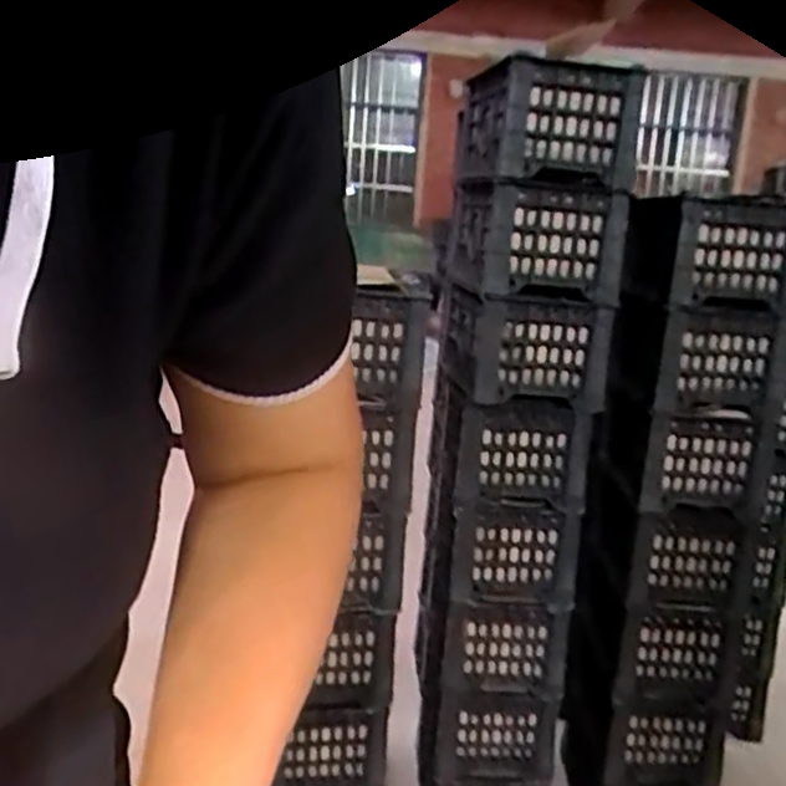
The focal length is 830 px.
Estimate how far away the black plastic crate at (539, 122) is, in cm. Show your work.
Opposite edges: (459, 122), (640, 122)
Physical span ≈ 26.8 cm
Span in pixels = 640 - 459 = 181 px
Depth = focal length × physical span / span in pixels = 830 × 26.8 / 181 = 122.9 cm
